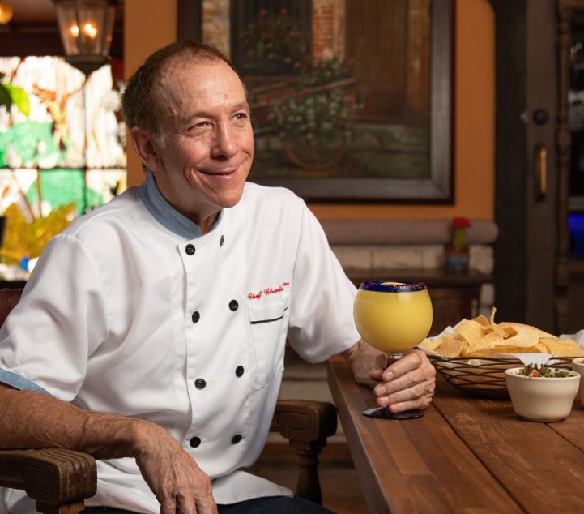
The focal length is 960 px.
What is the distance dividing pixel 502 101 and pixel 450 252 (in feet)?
2.32

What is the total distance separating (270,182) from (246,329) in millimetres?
2433

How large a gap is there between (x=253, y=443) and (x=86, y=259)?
48 centimetres

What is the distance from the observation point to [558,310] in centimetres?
422

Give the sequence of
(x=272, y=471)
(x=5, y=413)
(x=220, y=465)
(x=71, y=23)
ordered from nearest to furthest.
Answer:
(x=5, y=413)
(x=220, y=465)
(x=272, y=471)
(x=71, y=23)

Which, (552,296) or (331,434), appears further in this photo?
(552,296)

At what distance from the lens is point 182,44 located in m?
1.66

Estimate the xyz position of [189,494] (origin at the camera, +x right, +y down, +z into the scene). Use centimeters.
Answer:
(-14, 33, 131)

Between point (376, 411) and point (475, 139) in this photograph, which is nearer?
point (376, 411)

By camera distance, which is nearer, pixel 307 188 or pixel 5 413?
pixel 5 413

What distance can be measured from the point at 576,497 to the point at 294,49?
3278 mm

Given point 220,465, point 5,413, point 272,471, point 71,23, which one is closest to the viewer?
point 5,413

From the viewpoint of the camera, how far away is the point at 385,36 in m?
4.11

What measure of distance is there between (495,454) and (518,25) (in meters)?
3.29

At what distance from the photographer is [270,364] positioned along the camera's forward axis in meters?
1.75

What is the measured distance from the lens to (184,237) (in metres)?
1.67

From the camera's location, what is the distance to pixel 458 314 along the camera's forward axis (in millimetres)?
3829

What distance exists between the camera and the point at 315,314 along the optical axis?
1.86m

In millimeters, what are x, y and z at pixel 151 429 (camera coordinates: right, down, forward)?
(-200, 245, 1354)

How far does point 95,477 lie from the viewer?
127 cm

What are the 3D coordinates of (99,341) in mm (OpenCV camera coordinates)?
(-314, 138, 1550)

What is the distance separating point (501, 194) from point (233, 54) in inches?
51.8

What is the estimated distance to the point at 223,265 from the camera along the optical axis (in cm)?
170
